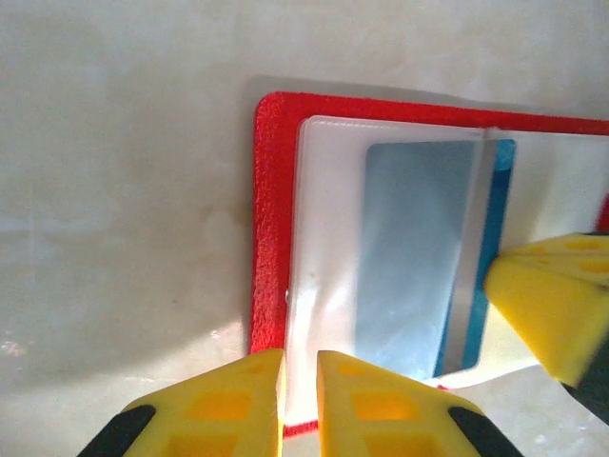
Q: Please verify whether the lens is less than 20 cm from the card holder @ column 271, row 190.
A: yes
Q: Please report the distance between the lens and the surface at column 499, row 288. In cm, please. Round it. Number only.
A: 13
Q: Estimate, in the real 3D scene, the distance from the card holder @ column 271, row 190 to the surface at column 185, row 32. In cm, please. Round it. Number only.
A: 4
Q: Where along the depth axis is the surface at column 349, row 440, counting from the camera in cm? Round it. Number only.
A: 5
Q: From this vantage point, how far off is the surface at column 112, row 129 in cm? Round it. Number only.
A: 8
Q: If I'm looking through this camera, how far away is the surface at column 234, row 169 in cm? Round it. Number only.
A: 9
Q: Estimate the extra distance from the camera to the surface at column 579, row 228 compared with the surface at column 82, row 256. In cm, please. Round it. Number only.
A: 7
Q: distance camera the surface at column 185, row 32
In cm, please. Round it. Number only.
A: 8
